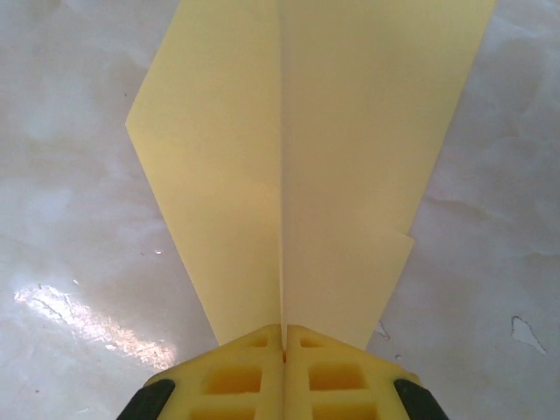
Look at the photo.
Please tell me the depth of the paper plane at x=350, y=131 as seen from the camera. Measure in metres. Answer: 0.112
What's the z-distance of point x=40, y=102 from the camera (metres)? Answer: 0.107
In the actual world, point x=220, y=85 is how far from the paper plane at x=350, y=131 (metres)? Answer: 0.045
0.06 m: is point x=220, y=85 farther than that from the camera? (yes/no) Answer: Yes.
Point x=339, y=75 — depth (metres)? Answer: 0.113
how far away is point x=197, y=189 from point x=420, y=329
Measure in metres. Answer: 0.086
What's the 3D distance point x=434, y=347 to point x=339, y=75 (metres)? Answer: 0.095
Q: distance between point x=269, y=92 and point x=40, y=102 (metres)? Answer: 0.072
